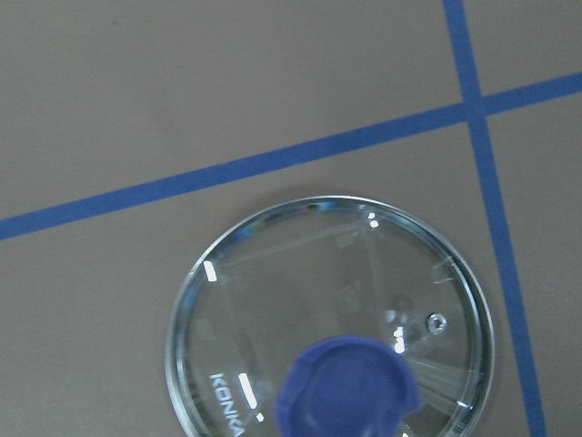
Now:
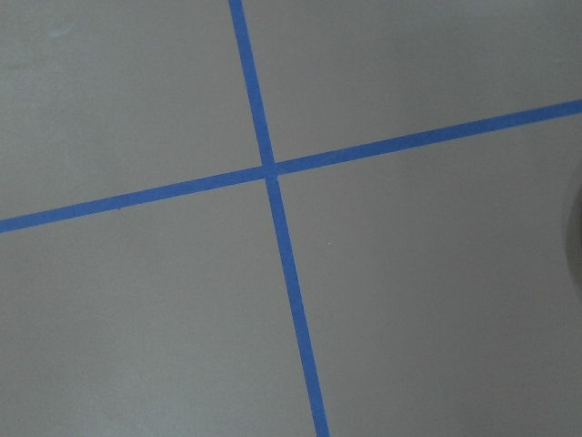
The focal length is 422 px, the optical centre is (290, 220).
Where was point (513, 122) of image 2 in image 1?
[87, 209]
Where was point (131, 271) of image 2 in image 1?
out of view
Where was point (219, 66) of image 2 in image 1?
out of view
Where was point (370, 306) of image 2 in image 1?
out of view
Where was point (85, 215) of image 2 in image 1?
out of view
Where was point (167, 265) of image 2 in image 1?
out of view
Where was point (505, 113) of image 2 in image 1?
[73, 197]
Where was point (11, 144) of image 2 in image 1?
out of view
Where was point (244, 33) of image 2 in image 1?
out of view
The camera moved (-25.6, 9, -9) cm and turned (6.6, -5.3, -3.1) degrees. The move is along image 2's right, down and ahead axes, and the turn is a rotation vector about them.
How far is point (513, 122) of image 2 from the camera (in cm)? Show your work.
In image 1: (87, 209)
Lens distortion: small
Corrected for the turn = (87, 209) rotated by (-6.6, 5.3, 3.1) degrees = (132, 248)
Shift in x = 132 − 513 = -381 px
Pixels from centre = 132 − 290 = -158 px
Depth = (focal length × move right − pixels from centre × move ahead) / shift = (422 × (-25.6) − (-158) × (-9)) / (-381) = (-10803.2 − 1422) / (-381) = -12225.2 / (-381) = 32.1 cm
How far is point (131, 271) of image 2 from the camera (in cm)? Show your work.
In image 1: out of view, so can't triangulate
Depth by eye ≈ 33.9 cm
